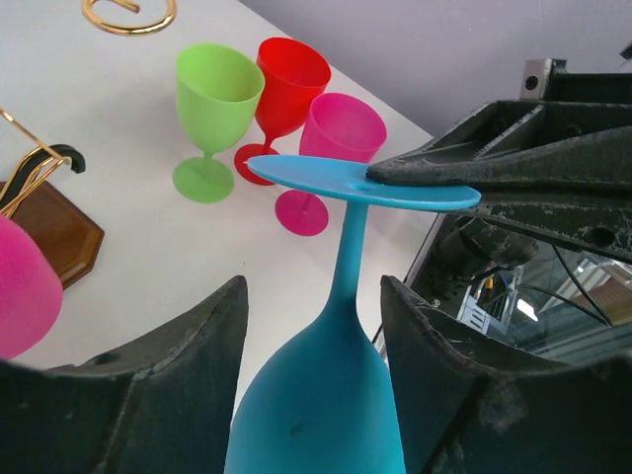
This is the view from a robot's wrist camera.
Pick the farther one: the spot at pixel 504,27 or the spot at pixel 218,435. Answer: the spot at pixel 504,27
Estimate the distance between the camera and the spot at pixel 197,450. [cm] No need to be exact. Answer: roughly 9 cm
How far off is the spot at pixel 163,416 from the spot at pixel 361,168 in cm? No need to be exact. Answer: roughly 12 cm
